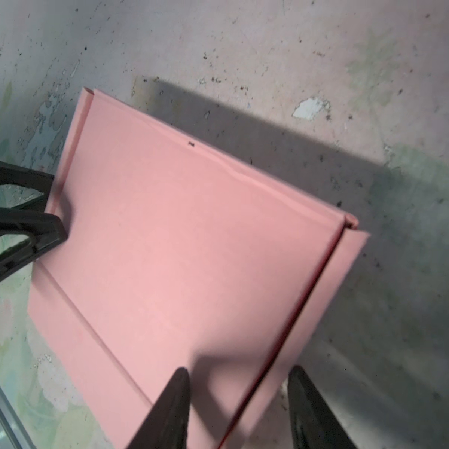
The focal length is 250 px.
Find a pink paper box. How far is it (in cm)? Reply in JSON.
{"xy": [197, 270], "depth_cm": 10.0}
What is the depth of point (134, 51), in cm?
18.9
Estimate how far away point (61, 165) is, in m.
0.145
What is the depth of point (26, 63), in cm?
26.0
